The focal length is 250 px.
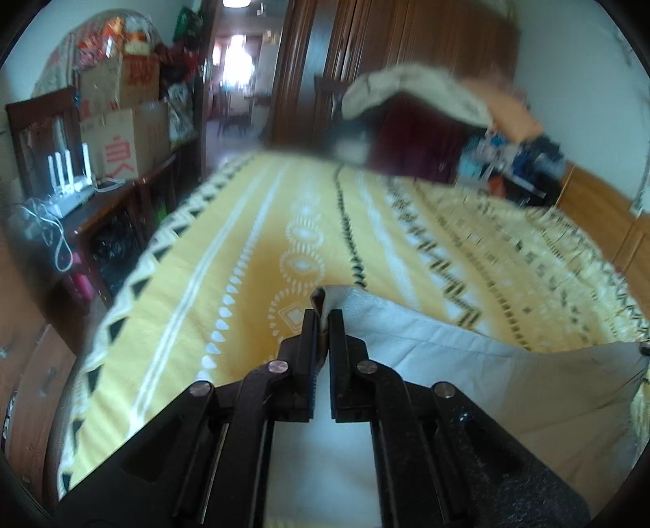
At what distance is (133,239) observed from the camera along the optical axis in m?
0.904

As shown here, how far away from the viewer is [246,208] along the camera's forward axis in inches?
22.05

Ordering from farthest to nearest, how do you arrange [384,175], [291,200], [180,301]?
[384,175] > [291,200] > [180,301]

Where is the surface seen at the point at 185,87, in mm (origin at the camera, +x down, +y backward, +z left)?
(-1299, -1353, 1035)

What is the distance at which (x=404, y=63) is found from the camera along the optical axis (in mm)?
1411

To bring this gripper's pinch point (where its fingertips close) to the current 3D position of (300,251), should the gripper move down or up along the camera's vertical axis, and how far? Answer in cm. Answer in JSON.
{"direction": "up", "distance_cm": 4.7}

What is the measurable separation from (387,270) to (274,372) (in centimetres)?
42.1

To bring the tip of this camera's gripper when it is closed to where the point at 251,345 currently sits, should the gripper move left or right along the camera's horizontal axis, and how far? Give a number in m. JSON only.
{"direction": "left", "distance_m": 0.086}

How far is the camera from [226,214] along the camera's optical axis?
1.703 ft

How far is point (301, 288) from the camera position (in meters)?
0.385

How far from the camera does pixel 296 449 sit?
18.7cm

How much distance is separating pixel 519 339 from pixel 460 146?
1392 millimetres

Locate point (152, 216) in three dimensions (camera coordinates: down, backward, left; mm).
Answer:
(-215, -1065, 869)

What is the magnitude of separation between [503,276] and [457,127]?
3.867ft

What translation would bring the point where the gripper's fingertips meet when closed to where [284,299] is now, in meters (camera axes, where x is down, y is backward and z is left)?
(0.026, -0.227, 0.053)

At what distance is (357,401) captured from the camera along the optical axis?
6.8 centimetres

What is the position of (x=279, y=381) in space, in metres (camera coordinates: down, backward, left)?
(0.039, -0.072, 0.013)

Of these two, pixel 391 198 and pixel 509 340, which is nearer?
pixel 509 340

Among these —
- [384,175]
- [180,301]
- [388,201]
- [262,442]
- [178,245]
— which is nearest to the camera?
[262,442]

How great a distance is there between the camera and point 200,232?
447 mm

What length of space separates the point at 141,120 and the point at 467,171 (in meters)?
1.919

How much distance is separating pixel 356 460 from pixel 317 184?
0.733 m

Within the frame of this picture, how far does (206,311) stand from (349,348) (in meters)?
0.276

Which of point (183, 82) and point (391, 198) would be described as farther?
point (183, 82)

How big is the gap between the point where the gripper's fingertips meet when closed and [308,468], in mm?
171

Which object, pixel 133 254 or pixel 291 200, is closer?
pixel 291 200

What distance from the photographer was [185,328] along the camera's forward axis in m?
0.278
